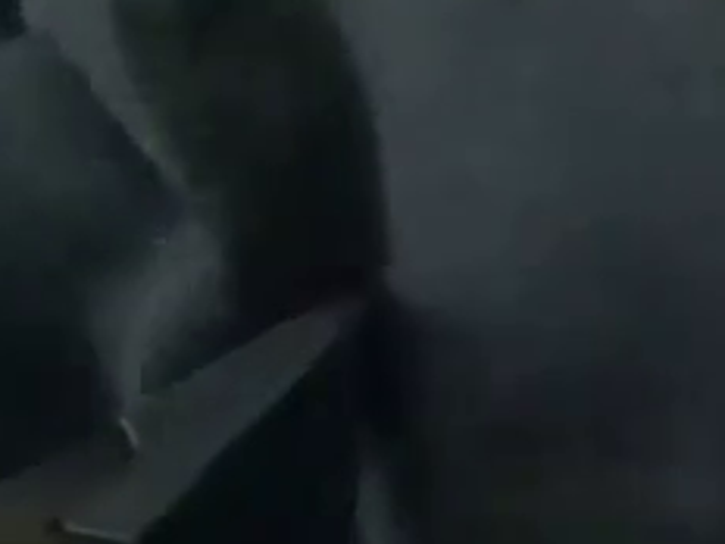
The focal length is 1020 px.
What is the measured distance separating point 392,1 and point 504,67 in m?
0.013

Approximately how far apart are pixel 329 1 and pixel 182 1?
14 mm

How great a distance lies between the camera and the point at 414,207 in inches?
3.75

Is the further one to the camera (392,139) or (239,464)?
(392,139)

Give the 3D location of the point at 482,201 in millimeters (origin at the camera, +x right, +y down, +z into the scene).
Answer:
(11, -6, 93)

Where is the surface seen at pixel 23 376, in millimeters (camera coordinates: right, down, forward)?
(-34, 10, 114)

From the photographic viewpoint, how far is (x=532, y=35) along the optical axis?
0.093 metres

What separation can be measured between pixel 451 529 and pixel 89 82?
0.184 ft

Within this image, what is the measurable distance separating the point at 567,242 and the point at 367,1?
0.101 feet

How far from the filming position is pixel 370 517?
0.321 feet

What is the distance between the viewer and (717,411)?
0.281 ft

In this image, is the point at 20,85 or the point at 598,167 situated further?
the point at 20,85

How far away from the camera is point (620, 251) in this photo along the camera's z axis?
0.088 meters

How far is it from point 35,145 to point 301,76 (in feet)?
0.093

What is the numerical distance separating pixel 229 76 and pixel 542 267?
0.116 ft

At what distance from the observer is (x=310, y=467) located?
89 mm

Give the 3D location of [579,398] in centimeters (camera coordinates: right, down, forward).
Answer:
(1.9, 1.1, 8.9)

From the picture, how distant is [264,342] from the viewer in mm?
95

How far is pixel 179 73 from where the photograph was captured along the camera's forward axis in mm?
98

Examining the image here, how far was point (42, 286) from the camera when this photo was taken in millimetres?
111
